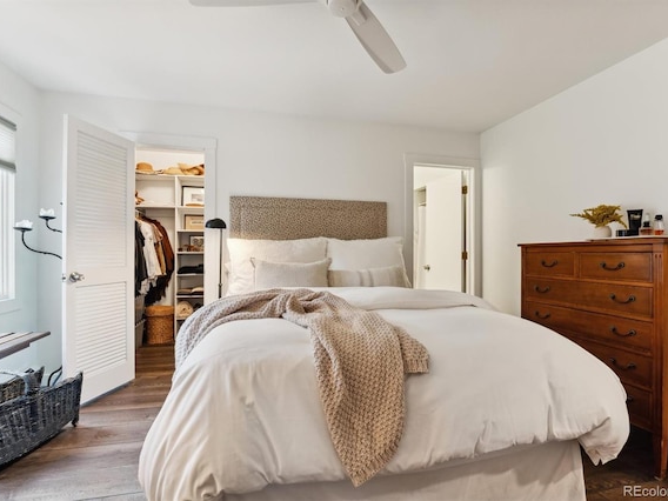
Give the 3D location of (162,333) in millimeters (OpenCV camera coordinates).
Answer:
(-1994, 966, 4161)

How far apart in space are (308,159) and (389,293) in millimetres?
2022

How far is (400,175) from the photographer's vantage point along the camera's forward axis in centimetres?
384

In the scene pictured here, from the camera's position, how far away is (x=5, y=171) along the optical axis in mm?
2574

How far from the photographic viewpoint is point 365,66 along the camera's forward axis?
8.55 feet

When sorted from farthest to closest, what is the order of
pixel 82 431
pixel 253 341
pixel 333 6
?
pixel 82 431 > pixel 333 6 > pixel 253 341

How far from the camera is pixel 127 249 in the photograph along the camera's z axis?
2.96m

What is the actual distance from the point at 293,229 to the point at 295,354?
232 centimetres

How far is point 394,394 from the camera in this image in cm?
122

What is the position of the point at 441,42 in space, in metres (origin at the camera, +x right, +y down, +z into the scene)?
(0.68, -1.31, 2.31)

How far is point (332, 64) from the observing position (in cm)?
257

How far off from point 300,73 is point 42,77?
6.55ft

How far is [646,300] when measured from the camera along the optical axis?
6.27 ft

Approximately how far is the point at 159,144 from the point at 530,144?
3380 mm

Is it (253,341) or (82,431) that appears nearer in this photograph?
(253,341)

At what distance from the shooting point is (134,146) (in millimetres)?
3029

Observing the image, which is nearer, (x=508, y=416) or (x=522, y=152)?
(x=508, y=416)

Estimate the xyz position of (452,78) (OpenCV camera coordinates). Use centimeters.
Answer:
(90, -131, 279)

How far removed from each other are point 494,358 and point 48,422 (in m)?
2.35

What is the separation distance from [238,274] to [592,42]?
2.88 meters

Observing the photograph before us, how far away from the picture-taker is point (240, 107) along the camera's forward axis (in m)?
3.35

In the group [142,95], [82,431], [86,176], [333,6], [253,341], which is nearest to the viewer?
[253,341]
